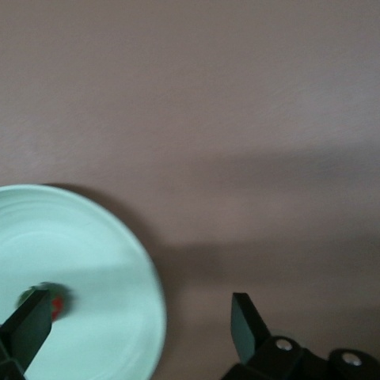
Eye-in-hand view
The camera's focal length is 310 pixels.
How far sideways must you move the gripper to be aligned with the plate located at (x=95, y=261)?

42 mm to the left

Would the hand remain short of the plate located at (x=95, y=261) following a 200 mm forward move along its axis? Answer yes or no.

no

